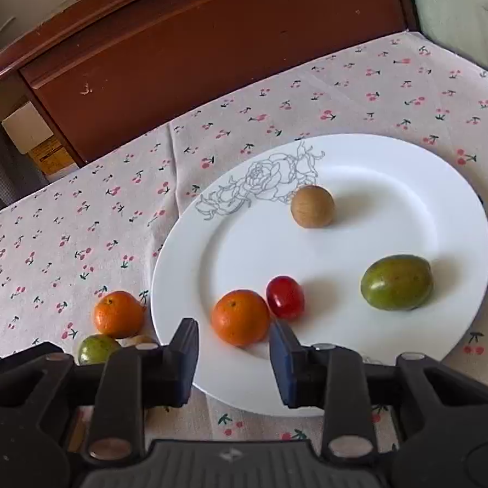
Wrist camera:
If the green fruit at [395, 281] is towed to the left on screen, is it being pulled toward the brown fruit at [312, 206]?
1. no
2. yes
Answer: 2.
Sweeping across the picture rightward, which of the green fruit at [395, 281] or the brown fruit at [312, 206] gets touched last?
1. the green fruit
2. the brown fruit
Answer: 1.
If your eyes travel up the frame, which of the brown fruit at [312, 206] or the green fruit at [395, 281] is the final one they meet?
1. the brown fruit
2. the green fruit
Answer: 1.
